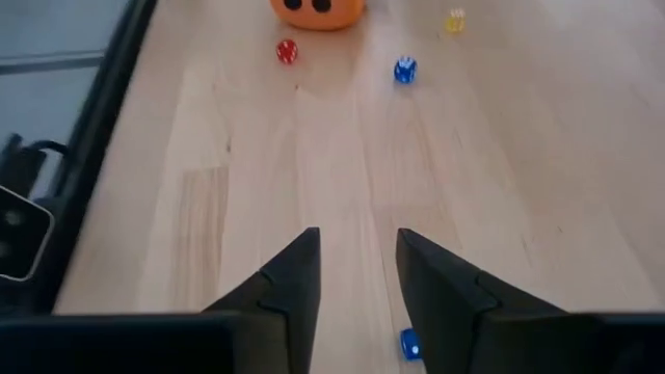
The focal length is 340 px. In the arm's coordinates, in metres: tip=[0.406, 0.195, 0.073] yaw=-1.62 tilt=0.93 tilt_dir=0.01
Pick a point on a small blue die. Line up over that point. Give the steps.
Small blue die: at (407, 65)
Where the gripper would land: (363, 304)
Error right in the picture ~ 0.043 m
Error up in the picture ~ 0.171 m
Picture right, in the arm's axes = (cos(yaw), sin(yaw)) = (cos(-1.62), sin(-1.62)) = (-0.049, -0.999)
Picture up, in the arm's axes = (-sin(yaw), cos(yaw)) = (0.999, -0.049)
Move = error right * picture right + error up * picture up = 0.043 * (-0.049, -0.999) + 0.171 * (0.999, -0.049) = (0.169, -0.051) m
Goal = tip + move = (0.406, 0.195) + (0.169, -0.051) = (0.575, 0.144) m
Length of the move = sqrt(0.169**2 + (-0.051)**2) = 0.177 m
Lined up before moving (within 0.02 m)? 0.177 >= 0.02, so no
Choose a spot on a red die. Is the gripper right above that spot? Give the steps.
Red die: at (287, 48)
Where the gripper would land: (363, 304)
Error right in the picture ~ -0.053 m
Error up in the picture ~ 0.201 m
Picture right, in the arm's axes = (cos(yaw), sin(yaw)) = (cos(-1.62), sin(-1.62)) = (-0.049, -0.999)
Picture up, in the arm's axes = (-sin(yaw), cos(yaw)) = (0.999, -0.049)
Move = error right * picture right + error up * picture up = -0.053 * (-0.049, -0.999) + 0.201 * (0.999, -0.049) = (0.203, 0.043) m
Goal = tip + move = (0.406, 0.195) + (0.203, 0.043) = (0.609, 0.238) m
Length of the move = sqrt(0.203**2 + 0.043**2) = 0.208 m
Lined up (within 0.02 m)? 0.208 >= 0.02, so no
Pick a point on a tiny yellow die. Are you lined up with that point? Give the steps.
Tiny yellow die: at (455, 19)
Where the gripper would land: (363, 304)
Error right in the picture ~ 0.092 m
Error up in the picture ~ 0.235 m
Picture right, in the arm's axes = (cos(yaw), sin(yaw)) = (cos(-1.62), sin(-1.62)) = (-0.049, -0.999)
Picture up, in the arm's axes = (-sin(yaw), cos(yaw)) = (0.999, -0.049)
Move = error right * picture right + error up * picture up = 0.092 * (-0.049, -0.999) + 0.235 * (0.999, -0.049) = (0.230, -0.103) m
Goal = tip + move = (0.406, 0.195) + (0.230, -0.103) = (0.636, 0.092) m
Length of the move = sqrt(0.230**2 + (-0.103)**2) = 0.252 m
Lined up (within 0.02 m)? 0.252 >= 0.02, so no
